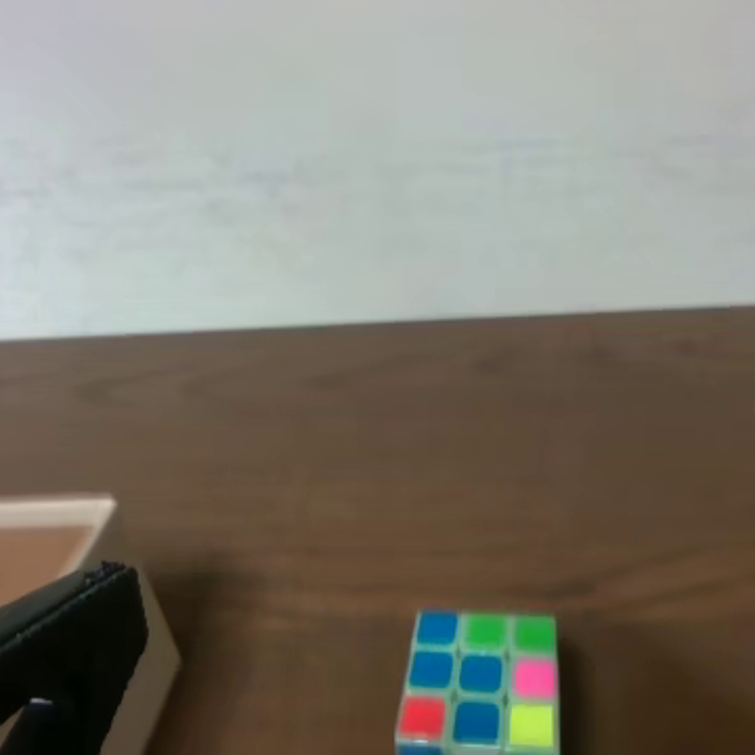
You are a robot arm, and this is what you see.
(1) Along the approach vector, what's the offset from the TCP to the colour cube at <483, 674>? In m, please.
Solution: 0.110
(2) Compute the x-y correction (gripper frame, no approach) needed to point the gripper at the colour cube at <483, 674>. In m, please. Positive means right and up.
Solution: 0.010, -0.133
